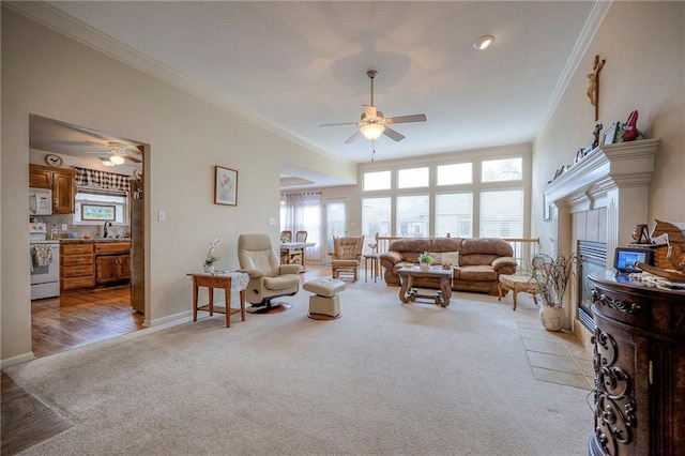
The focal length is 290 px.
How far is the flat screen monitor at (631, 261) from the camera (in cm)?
143.1
